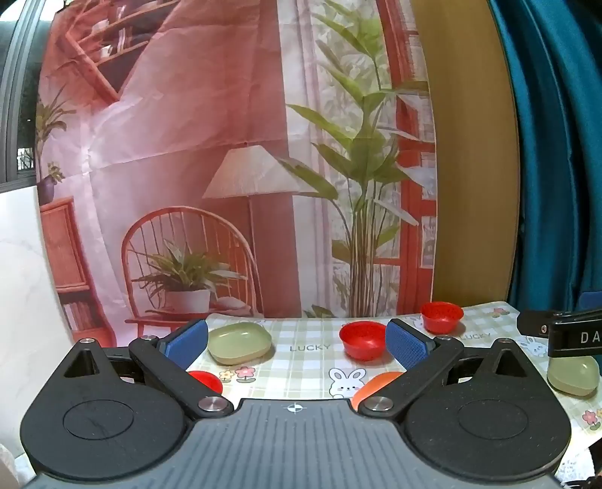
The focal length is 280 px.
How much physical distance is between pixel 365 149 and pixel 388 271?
0.31 m

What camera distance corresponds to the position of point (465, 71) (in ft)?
1.69

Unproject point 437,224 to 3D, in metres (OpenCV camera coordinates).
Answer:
(0.350, -0.060, 0.651)

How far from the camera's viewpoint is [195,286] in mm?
694

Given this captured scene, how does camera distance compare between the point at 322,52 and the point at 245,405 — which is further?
the point at 322,52

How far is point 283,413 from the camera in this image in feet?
0.19

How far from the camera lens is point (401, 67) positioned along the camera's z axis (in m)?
0.54

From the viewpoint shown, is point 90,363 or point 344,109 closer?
point 90,363

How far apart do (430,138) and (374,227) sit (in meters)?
0.26

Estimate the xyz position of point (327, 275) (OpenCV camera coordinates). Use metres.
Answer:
(0.076, 0.067, 0.709)

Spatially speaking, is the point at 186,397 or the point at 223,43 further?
the point at 223,43

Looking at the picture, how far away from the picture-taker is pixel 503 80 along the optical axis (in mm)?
510

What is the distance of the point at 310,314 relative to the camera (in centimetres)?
74.9

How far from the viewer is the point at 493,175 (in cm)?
59.5

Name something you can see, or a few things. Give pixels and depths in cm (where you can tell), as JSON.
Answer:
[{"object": "green plate", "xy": [239, 342], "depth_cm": 63.1}, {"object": "red bowl", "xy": [363, 340]}, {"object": "printed backdrop cloth", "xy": [225, 150], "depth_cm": 60.0}, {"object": "white board", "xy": [22, 282]}]

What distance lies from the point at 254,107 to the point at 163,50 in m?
0.29

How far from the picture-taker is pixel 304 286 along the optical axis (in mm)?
718

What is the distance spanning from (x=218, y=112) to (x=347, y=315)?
611 millimetres
